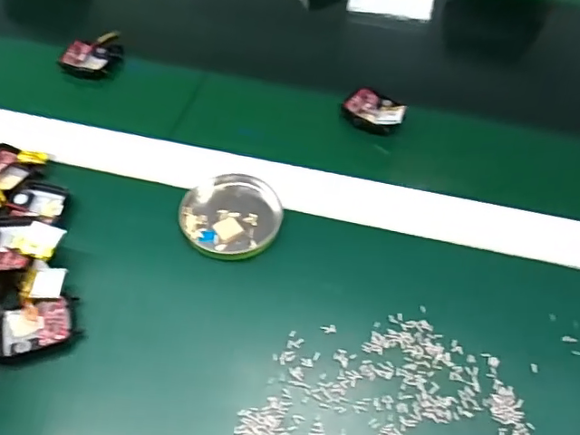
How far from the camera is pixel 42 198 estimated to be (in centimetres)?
36.0

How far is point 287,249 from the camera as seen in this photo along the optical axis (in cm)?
35.0

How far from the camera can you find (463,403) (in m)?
0.289

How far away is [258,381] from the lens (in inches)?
11.62

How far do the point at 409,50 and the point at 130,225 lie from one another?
0.992 metres

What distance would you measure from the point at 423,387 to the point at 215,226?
16.5 cm

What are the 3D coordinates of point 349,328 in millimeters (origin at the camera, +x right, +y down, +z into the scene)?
(35, 66, 314)

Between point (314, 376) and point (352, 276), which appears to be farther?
point (352, 276)

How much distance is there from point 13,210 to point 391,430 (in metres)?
0.274

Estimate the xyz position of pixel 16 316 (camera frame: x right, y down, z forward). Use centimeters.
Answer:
(-16.1, 5.9, 31.2)

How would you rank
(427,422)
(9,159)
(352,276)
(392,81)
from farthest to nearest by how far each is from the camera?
(392,81)
(9,159)
(352,276)
(427,422)

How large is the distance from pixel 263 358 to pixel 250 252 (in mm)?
73

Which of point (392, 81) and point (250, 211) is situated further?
point (392, 81)

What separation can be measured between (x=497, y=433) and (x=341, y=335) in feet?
0.317

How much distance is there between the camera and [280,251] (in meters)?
0.350

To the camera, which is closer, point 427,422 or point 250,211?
point 427,422

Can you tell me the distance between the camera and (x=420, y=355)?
30.4 cm

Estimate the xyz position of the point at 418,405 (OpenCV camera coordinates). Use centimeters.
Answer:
(7.0, 10.2, 28.8)

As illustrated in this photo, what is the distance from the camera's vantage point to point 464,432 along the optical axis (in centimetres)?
28.1

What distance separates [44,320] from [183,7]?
7.441 feet

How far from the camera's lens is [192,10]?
7.611 feet

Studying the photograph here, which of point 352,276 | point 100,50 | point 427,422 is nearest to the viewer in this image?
point 427,422

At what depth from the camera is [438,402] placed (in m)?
0.289
